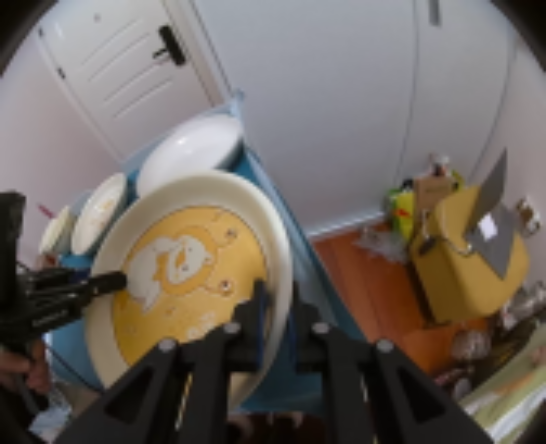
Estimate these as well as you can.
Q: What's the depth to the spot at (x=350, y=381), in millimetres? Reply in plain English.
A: The depth of the spot at (x=350, y=381) is 48 mm.
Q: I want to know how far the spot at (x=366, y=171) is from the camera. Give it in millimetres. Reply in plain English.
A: The depth of the spot at (x=366, y=171) is 662 mm.
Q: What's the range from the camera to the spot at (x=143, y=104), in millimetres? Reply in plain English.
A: The spot at (x=143, y=104) is at a depth of 870 mm.
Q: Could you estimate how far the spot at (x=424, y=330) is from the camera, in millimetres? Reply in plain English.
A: The estimated depth of the spot at (x=424, y=330) from the camera is 617 mm.
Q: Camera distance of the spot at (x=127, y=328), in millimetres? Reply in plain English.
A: The spot at (x=127, y=328) lies at roughly 140 mm from the camera.
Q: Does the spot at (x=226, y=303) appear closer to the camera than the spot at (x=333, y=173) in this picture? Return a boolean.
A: True
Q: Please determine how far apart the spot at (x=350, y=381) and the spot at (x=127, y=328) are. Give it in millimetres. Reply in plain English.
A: The vector from the spot at (x=350, y=381) to the spot at (x=127, y=328) has a length of 186 mm.
